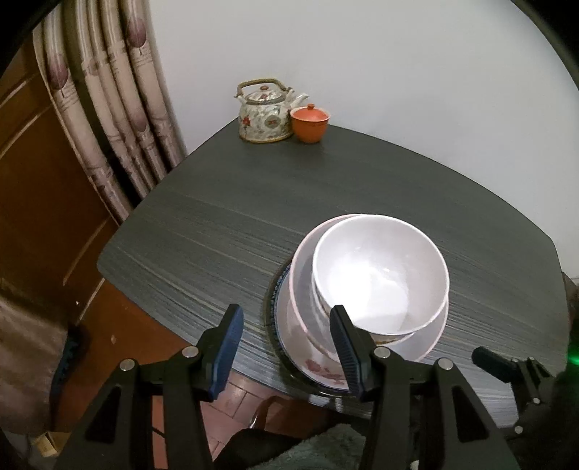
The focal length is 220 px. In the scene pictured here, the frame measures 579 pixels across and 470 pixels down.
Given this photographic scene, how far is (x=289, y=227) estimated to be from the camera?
321 millimetres

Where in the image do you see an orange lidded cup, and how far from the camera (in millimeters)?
(309, 123), 395 millimeters

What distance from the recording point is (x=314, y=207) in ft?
1.127

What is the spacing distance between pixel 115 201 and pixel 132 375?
0.822 m

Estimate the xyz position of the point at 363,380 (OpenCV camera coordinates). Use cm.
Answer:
(2.7, 4.8, 6.5)

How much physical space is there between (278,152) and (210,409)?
83.2 centimetres

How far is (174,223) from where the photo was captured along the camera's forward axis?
33.0cm

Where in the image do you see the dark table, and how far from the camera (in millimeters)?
[217, 224], 327 millimeters

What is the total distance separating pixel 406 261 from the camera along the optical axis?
182mm

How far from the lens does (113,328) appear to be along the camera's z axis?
2.194 ft

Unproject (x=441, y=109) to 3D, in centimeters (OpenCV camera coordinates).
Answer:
(35.3, -31.0, 34.1)

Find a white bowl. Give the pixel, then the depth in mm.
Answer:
[380, 275], 192 mm

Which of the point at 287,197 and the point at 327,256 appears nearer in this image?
the point at 327,256

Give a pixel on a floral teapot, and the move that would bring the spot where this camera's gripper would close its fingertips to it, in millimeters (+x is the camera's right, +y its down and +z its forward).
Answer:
(266, 112), offset (-41, -310, 269)

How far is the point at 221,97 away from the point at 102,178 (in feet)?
1.564

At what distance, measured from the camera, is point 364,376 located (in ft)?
0.216

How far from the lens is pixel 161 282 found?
0.894 ft

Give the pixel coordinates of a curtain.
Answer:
(109, 109)

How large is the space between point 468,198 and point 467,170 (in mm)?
109

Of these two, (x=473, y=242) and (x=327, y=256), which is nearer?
(x=327, y=256)

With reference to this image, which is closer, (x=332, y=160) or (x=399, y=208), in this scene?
(x=399, y=208)

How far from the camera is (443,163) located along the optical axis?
0.438 metres
